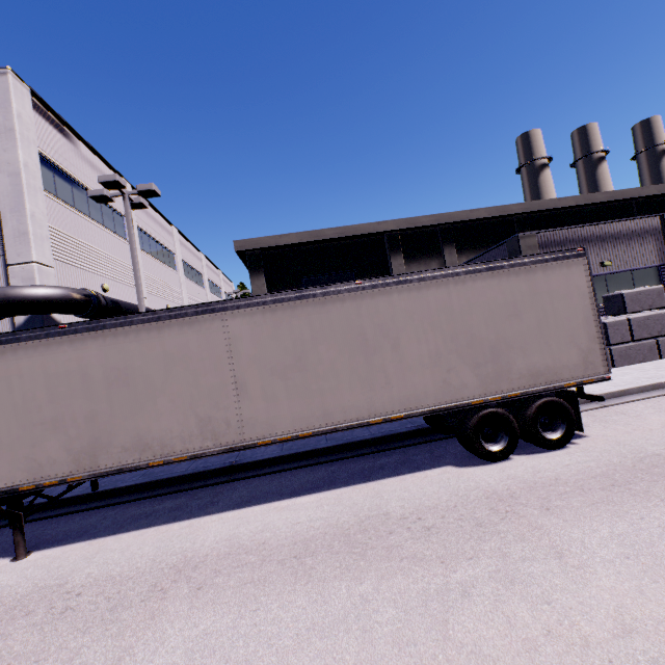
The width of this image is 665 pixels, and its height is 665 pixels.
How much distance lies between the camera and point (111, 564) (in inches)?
209

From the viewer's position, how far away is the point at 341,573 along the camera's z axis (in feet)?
13.9

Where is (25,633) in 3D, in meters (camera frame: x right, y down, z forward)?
(-3.78, 3.70, 4.09)

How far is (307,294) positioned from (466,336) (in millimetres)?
3308

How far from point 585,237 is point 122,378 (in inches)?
810

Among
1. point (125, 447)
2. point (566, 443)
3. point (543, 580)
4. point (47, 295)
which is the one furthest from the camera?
point (47, 295)

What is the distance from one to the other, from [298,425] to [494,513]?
3.48 meters

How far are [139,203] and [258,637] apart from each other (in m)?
15.2

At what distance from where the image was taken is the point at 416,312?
262 inches

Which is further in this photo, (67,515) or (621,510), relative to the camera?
(67,515)

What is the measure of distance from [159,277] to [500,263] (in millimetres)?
23767

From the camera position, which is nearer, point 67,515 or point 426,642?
point 426,642

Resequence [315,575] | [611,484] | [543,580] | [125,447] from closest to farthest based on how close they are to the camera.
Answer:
[543,580]
[315,575]
[611,484]
[125,447]

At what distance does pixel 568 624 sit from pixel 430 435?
5798mm

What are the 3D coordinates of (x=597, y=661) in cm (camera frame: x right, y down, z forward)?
(215, 267, 270)

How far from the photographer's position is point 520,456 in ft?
22.3

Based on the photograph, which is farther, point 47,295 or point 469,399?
point 47,295

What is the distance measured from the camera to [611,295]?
14312mm

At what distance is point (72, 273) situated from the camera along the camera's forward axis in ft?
48.0

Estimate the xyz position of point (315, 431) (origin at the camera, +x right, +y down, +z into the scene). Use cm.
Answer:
(-33, 189, 634)

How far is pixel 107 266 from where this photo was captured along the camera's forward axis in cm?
1756

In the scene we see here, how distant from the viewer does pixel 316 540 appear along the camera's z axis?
5.03 meters

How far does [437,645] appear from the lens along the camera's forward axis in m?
3.05
